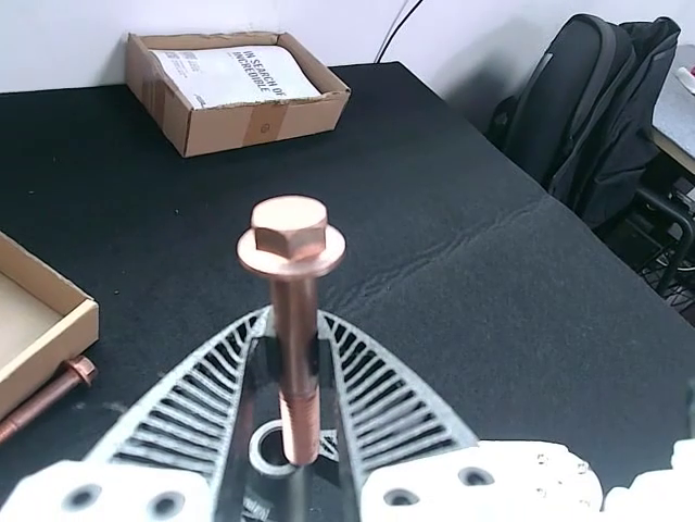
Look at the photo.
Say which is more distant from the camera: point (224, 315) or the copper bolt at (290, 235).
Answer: point (224, 315)
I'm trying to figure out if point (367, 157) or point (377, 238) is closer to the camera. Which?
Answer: point (377, 238)
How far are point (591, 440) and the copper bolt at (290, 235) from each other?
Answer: 392 millimetres
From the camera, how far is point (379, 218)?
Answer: 485 millimetres
